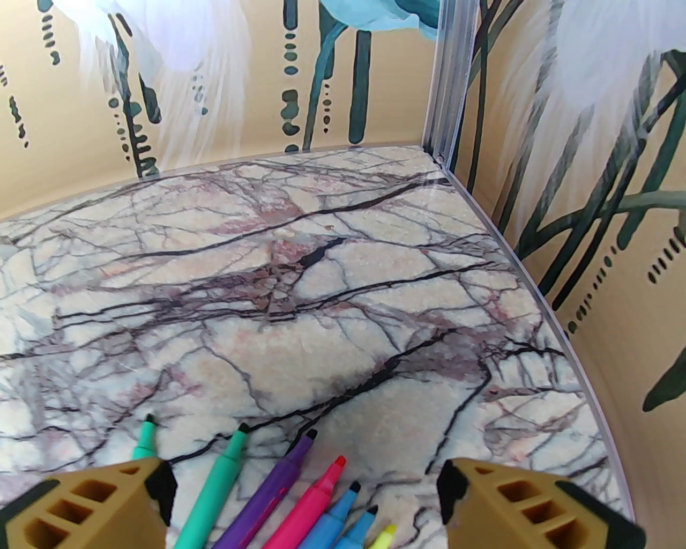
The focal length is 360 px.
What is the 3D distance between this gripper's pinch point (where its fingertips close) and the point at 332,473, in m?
0.11

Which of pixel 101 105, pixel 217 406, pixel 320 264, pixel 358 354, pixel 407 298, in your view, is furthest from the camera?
pixel 101 105

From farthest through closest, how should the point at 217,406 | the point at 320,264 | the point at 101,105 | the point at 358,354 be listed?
the point at 101,105, the point at 320,264, the point at 358,354, the point at 217,406

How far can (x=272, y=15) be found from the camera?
1.040 feet

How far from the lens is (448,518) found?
0.08 meters

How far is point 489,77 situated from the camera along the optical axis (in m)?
0.34

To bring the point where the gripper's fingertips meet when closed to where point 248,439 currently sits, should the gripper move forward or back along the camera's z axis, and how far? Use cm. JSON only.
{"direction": "forward", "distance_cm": 11.4}

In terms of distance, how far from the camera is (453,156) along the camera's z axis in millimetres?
462

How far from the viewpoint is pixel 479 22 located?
310 millimetres

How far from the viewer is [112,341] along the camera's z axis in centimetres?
24.8

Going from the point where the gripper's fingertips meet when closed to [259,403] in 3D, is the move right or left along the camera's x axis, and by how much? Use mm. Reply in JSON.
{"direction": "left", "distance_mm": 34}

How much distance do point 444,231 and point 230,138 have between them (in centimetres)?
28.1

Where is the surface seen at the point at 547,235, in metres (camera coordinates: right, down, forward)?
(0.247, -0.044, 0.308)

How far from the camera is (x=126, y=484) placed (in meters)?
0.07

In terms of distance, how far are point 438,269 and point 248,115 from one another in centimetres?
28.9

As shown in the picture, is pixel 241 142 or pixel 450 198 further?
pixel 241 142

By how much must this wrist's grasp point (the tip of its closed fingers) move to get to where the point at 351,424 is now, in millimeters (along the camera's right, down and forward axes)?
(24, 42, 120)

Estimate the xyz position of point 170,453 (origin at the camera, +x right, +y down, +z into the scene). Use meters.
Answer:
(-0.087, 0.111, 0.194)

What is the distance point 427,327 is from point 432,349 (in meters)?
0.02

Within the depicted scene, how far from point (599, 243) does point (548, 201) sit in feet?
0.26

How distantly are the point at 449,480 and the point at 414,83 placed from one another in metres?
0.46

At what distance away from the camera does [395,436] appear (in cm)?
20.3

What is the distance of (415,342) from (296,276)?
0.352 feet

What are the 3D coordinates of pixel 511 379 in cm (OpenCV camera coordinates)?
(14.8, 7.4, 22.3)

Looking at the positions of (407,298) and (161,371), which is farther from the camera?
(407,298)

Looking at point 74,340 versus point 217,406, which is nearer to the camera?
point 217,406

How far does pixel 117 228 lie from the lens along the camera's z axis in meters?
0.34
